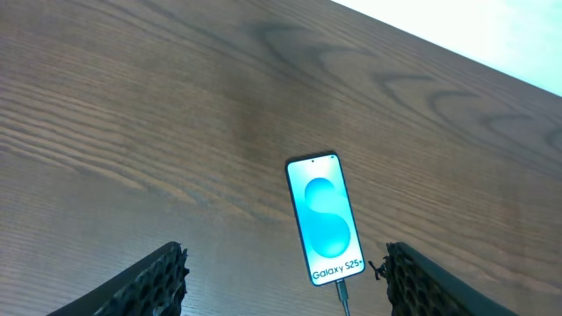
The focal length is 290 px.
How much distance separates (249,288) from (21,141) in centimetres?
30.3

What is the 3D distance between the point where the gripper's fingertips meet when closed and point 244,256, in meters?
0.263

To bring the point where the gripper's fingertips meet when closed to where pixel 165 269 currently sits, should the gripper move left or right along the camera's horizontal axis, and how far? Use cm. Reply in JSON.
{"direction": "left", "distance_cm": 3.5}

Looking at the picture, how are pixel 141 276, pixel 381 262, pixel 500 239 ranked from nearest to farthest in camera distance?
1. pixel 141 276
2. pixel 381 262
3. pixel 500 239

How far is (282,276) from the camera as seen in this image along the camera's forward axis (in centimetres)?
34.6

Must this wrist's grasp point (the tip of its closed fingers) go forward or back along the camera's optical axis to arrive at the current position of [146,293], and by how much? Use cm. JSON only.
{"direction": "back", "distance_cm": 2.0}

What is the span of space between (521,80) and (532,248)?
29.0 cm

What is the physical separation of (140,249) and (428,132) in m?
0.425

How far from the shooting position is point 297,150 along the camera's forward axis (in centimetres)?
38.2

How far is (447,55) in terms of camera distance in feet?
1.556

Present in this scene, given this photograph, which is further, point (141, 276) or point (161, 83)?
point (161, 83)

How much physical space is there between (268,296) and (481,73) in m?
0.496

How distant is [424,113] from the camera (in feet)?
1.446

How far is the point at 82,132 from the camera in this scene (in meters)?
0.326

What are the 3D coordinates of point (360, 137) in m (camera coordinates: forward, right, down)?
(0.407, 0.109, -0.030)

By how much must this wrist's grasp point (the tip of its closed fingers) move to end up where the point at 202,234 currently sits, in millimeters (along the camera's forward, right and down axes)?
(239, -95, 56)

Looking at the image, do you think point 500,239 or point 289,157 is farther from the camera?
point 500,239

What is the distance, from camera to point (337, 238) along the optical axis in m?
0.362

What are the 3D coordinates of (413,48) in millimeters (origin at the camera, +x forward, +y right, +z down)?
(460, 210, -178)

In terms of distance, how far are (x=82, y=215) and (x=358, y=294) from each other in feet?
1.115

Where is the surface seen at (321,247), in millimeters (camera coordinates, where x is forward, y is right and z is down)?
(355, 47, 112)

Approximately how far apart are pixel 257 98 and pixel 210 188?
0.437ft

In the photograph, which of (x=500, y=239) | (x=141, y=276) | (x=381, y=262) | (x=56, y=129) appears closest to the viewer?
(x=141, y=276)

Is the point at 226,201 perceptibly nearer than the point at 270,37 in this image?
Yes

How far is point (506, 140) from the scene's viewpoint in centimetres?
46.9

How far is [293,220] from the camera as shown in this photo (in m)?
0.362

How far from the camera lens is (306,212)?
36.0 cm
